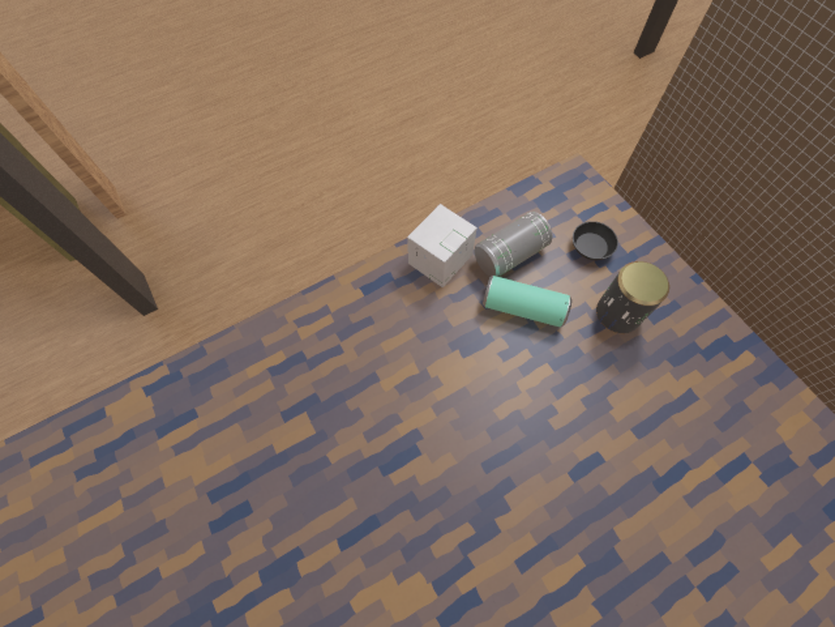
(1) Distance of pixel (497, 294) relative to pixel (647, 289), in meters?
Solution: 0.217 meters
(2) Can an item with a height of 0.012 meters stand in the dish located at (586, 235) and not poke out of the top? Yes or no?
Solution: yes
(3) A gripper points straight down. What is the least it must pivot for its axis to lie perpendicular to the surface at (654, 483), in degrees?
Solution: 0°
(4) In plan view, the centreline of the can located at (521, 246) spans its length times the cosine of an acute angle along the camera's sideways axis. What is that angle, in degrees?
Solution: 34°
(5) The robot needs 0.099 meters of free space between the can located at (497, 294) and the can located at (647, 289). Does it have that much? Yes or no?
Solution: no
